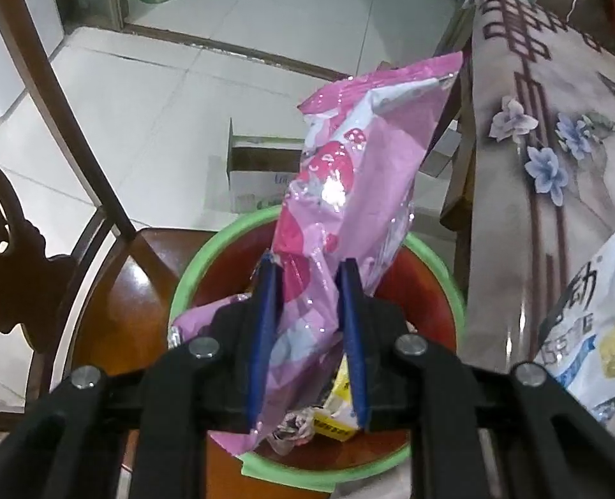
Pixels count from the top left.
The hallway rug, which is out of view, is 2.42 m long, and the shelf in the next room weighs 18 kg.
<question>Tell me the distance from the camera to point <329, 79>. (Unit: metres)</question>
<answer>About 1.320 m</answer>
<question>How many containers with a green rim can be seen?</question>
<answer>Just one</answer>
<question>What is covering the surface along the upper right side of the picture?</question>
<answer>It is a tablecloth with a floral pattern.</answer>
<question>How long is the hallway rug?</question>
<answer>The hallway rug is 2.42 m long.</answer>
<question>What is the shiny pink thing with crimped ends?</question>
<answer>It is a plastic packaging bag, like a snack bag.</answer>
